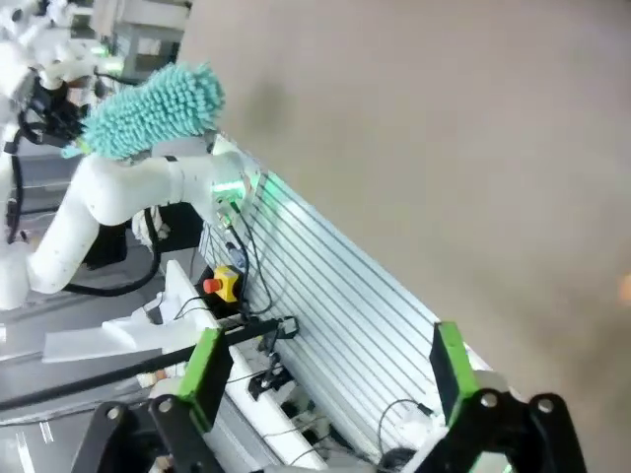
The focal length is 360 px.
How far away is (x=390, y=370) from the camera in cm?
66.0

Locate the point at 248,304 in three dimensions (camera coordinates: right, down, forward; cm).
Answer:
(-19.1, 18.0, 110.6)

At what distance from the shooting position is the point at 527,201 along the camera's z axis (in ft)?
0.89

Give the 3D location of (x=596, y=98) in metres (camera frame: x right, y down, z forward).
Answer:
(0.229, -0.119, 0.202)

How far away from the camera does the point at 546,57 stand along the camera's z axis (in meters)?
0.23

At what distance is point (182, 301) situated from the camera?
1339 millimetres

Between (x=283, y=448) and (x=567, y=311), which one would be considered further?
(x=283, y=448)

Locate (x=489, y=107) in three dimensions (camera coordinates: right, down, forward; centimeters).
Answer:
(16.7, -13.0, 28.9)

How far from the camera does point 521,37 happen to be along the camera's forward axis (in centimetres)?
24.5

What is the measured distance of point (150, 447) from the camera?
8.7 centimetres

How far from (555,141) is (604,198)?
64 mm

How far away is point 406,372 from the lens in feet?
2.06

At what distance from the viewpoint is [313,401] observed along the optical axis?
891mm

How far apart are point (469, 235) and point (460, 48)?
18.8 centimetres

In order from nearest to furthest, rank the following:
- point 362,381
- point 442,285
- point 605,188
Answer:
1. point 605,188
2. point 442,285
3. point 362,381

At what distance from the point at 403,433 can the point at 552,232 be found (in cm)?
54.9

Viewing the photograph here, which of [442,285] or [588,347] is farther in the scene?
[442,285]

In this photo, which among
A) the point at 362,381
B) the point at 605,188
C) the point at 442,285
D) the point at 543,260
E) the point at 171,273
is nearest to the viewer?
the point at 605,188

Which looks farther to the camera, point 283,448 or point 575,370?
point 283,448

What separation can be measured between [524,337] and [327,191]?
12.45 inches

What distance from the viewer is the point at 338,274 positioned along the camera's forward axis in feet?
2.46

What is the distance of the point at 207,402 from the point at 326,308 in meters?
0.70

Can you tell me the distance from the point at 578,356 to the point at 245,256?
3.017 ft
